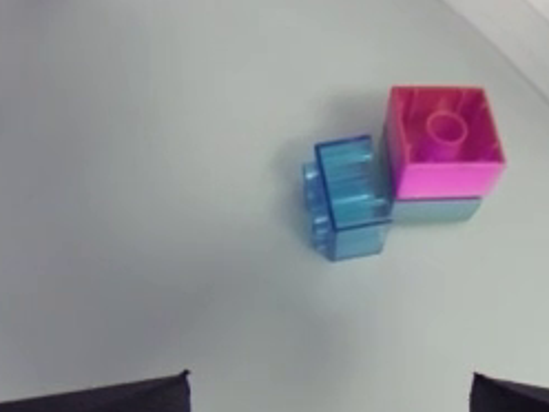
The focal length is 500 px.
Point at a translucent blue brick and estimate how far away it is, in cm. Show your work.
Pixel: (348, 173)
Opposite edges: (305, 205), (391, 192)
Apparent size = √((391 − 305)² + (205 − 192)²) = 87 px
True size ≈ 2.8 cm
Depth = focal length × true size ÷ apparent size = 500 × 2.8 ÷ 87 = 16.1 cm
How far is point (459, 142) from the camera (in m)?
0.148
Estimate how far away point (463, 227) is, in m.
0.187
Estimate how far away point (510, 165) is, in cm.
19.6
